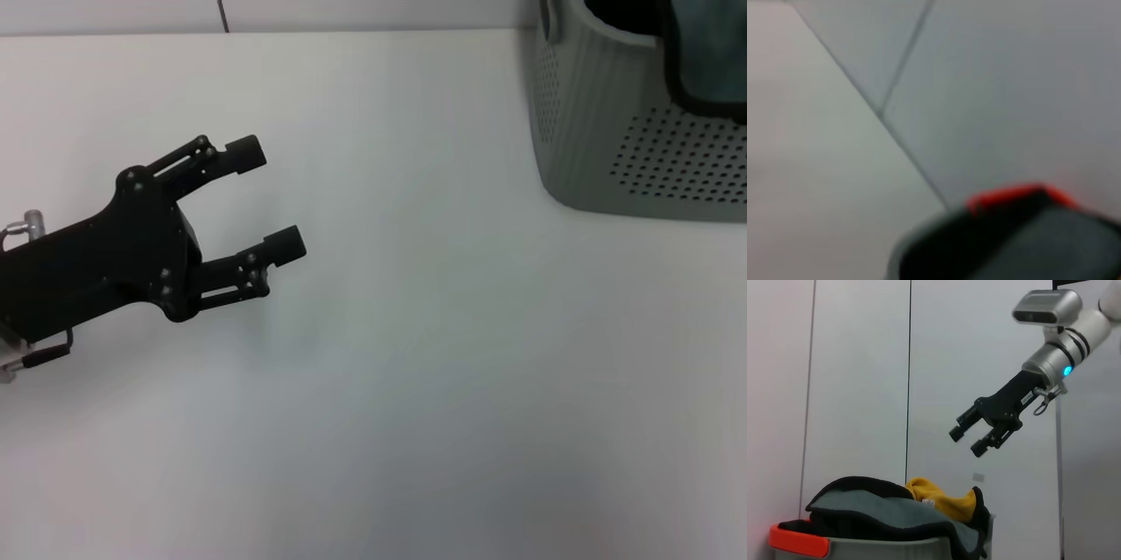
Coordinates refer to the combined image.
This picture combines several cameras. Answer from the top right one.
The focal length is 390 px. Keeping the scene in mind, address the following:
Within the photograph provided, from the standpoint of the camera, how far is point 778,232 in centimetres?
47.5

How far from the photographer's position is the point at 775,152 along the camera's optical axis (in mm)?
557

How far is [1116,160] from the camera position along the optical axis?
1.291 ft

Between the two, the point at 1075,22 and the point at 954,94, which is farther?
the point at 954,94

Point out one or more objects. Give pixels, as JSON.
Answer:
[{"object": "towel", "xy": [1028, 252]}]

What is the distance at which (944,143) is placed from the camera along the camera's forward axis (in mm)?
574

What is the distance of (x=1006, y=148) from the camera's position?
19.38 inches

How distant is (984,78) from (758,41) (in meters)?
0.45

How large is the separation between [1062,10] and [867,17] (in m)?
0.36

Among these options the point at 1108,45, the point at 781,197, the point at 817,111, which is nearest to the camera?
the point at 1108,45

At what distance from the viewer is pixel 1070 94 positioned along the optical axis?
0.41m

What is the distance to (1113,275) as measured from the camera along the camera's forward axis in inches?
12.57

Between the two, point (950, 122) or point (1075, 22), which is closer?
point (1075, 22)

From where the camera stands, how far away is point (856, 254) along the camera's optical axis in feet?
1.63

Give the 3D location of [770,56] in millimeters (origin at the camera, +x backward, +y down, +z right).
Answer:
(-692, -147, -287)

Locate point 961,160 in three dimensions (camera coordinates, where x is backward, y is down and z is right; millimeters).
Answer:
(-555, 29, 40)

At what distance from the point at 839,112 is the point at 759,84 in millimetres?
130

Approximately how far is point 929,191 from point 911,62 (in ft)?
0.67
